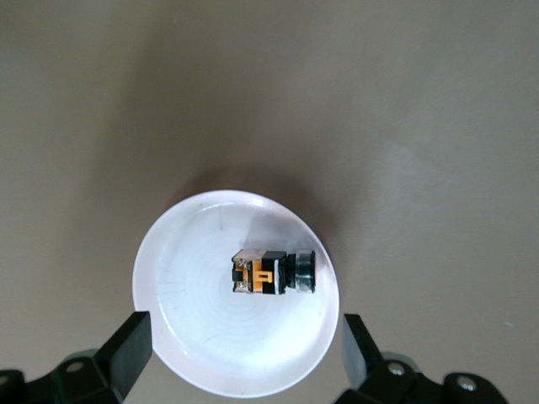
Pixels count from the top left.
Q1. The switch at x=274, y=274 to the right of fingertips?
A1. Yes

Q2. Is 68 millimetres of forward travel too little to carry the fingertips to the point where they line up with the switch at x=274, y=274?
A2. Yes

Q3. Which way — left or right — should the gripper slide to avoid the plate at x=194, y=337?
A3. Right

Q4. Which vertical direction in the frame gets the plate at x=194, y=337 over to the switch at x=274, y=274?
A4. Up

